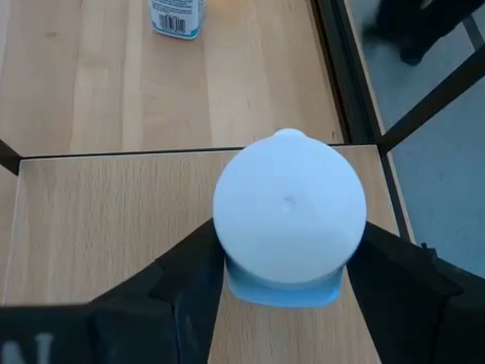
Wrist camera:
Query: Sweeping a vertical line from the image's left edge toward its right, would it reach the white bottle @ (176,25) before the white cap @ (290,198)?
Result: yes
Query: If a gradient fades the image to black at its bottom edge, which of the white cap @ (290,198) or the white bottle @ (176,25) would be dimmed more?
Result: the white cap
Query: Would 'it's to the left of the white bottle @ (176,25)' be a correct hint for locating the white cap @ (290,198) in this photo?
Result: no
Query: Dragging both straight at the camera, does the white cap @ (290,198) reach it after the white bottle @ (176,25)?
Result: no
